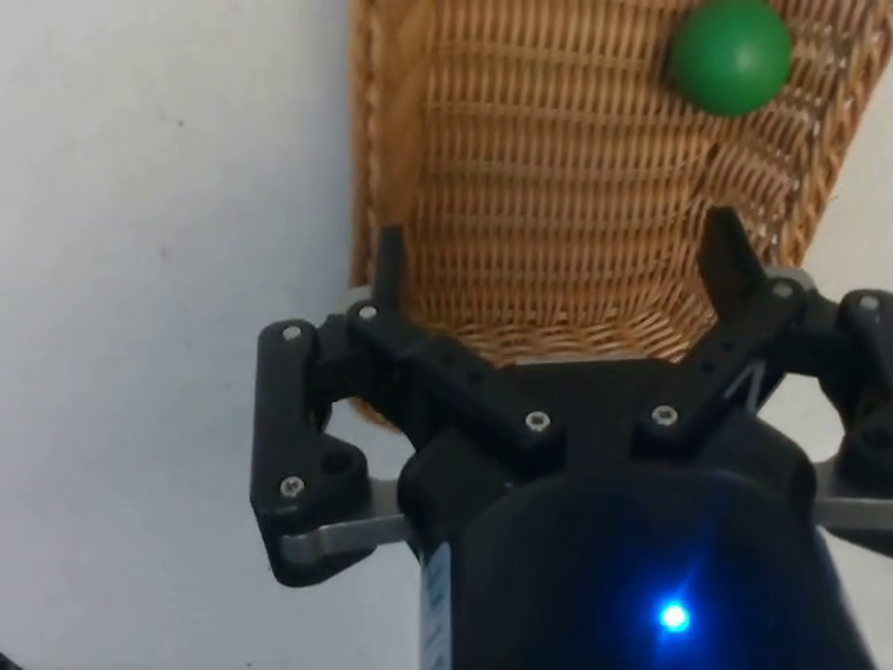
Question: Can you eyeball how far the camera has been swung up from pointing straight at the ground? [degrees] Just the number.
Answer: 39

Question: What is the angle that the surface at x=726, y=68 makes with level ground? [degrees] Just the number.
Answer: 20

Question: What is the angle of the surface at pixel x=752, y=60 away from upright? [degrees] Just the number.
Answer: 78

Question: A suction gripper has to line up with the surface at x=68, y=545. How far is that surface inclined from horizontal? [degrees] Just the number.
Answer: 0

